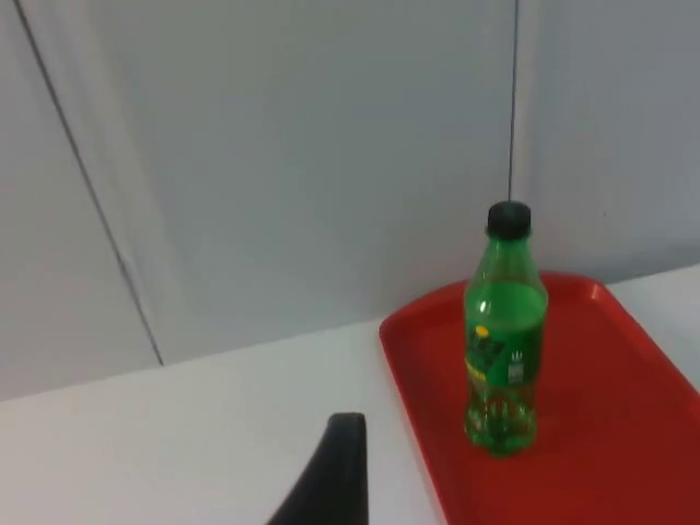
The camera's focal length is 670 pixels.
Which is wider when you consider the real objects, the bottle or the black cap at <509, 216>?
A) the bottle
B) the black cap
A

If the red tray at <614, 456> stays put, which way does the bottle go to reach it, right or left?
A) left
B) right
B

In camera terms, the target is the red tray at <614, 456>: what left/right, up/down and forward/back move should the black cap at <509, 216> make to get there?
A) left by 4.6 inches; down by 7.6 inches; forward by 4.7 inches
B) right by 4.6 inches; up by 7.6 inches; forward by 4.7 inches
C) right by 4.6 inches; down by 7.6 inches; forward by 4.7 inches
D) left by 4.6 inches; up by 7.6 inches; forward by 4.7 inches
C

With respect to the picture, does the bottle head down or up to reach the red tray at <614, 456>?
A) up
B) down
B

